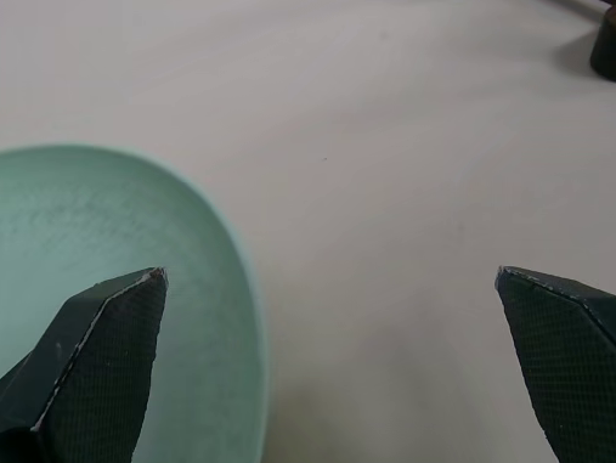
From the look of it, pixel (359,397) is 5 inches from the camera.
In the real scene, pixel (359,397) and pixel (321,192) are separated by 3 inches, point to point.
Subtracting the depth of pixel (425,390) from that of pixel (446,255) gives 1 inch.
Weighing pixel (29,255) against pixel (208,286) for camera distance, the nearer is pixel (208,286).
